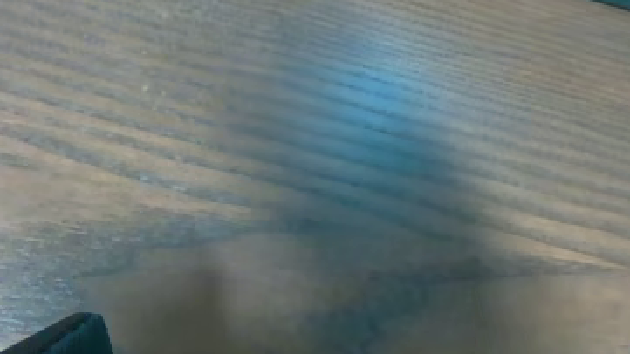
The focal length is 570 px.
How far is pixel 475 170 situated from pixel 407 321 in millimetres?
61

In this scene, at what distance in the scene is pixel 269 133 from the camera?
19.6cm

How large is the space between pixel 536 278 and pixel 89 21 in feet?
0.585

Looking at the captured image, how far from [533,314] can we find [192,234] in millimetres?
114

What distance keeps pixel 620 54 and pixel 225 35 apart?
0.170 m

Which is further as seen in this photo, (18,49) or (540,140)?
(540,140)

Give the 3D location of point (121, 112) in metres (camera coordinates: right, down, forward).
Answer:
(-0.063, -0.021, 0.190)

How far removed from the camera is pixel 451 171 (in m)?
0.202

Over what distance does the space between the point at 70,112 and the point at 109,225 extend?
0.040 meters

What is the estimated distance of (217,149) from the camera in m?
0.191

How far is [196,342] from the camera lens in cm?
16.8

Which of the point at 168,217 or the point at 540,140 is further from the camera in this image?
the point at 540,140

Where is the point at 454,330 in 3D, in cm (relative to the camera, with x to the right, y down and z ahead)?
(4.5, 4.9, 18.1)

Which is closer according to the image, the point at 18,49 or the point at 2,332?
the point at 2,332

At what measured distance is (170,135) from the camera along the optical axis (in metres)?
0.190

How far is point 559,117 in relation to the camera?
219 millimetres

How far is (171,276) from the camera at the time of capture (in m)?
0.174

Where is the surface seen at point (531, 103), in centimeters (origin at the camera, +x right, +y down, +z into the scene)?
(8.7, -2.9, 21.9)

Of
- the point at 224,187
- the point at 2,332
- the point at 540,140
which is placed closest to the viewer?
the point at 2,332

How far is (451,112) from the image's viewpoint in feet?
0.692

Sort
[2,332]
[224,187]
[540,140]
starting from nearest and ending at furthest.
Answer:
[2,332] < [224,187] < [540,140]

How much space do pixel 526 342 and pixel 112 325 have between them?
0.417 feet

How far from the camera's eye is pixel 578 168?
0.211 metres
